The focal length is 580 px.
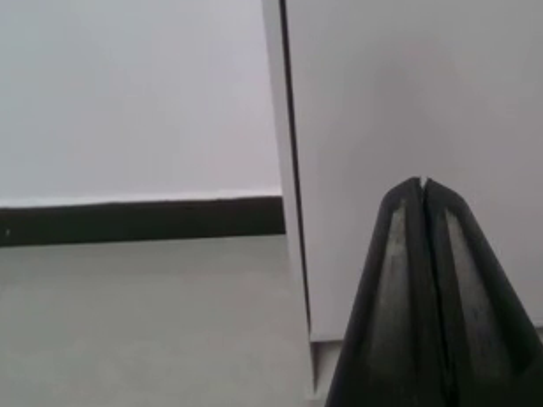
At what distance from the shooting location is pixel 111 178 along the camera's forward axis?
671mm

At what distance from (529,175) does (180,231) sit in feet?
1.500

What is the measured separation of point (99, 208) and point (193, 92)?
19.2 centimetres

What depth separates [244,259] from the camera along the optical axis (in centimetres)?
68.7

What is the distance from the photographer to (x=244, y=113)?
1.978 ft

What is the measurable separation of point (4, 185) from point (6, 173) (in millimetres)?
18

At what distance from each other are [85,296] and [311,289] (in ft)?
1.155

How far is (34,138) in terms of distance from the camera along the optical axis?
63.9 cm

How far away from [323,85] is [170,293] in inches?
16.95

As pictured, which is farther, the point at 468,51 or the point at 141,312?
the point at 141,312

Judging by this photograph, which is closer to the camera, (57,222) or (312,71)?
(312,71)

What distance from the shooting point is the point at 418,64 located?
286 mm

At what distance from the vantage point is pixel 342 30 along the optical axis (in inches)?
10.80

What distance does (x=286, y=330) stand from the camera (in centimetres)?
62.4

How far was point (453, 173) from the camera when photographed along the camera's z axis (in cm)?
33.8

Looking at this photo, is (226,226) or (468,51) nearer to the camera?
(468,51)

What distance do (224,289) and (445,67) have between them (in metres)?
0.437

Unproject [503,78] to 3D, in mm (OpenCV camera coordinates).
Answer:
(123, -67, 290)

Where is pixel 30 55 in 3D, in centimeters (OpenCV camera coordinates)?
(-21.6, -13.5, 57.4)

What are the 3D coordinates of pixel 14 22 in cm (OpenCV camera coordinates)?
(-22.0, -15.9, 55.3)

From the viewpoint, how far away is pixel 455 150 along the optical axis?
0.325m
